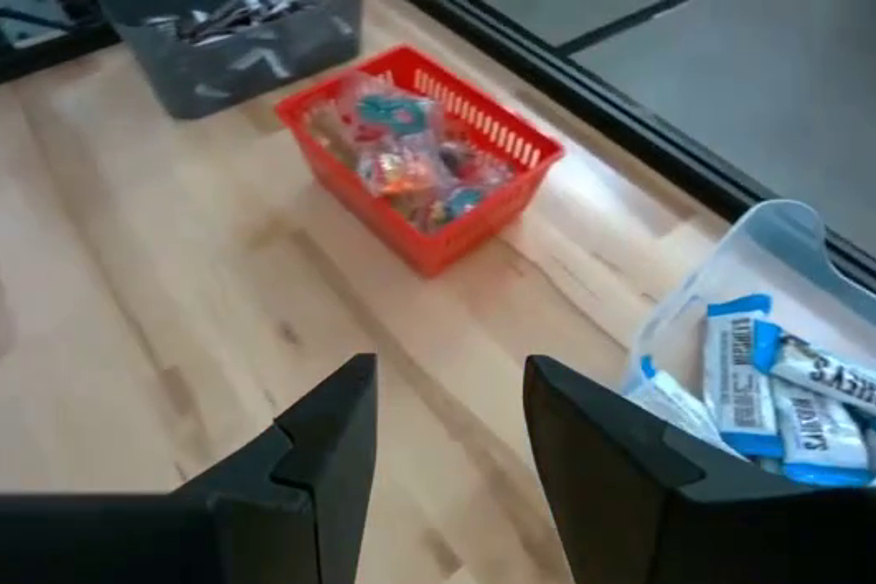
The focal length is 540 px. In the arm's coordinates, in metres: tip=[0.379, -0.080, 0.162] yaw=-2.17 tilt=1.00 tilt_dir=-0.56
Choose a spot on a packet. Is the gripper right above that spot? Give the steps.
Packet: at (738, 396)
Going straight down, the gripper lands at: (459, 554)
Gap right in the image: about 0.139 m
Gap up in the image: about 0.065 m
Image right, in the arm's axes = (cos(yaw), sin(yaw)) = (cos(-2.17), sin(-2.17)) = (-0.564, -0.826)
Image up, in the arm's axes = (-sin(yaw), cos(yaw)) = (0.826, -0.564)
Move = gap right * image right + gap up * image up = 0.139 * (-0.564, -0.826) + 0.065 * (0.826, -0.564) = (-0.025, -0.151) m
New position = tip + move = (0.379, -0.080) + (-0.025, -0.151) = (0.354, -0.231) m
Length of the move = sqrt((-0.025)^2 + (-0.151)^2) = 0.153 m
Lined up (within 0.02 m)? 0.153 >= 0.02, so no
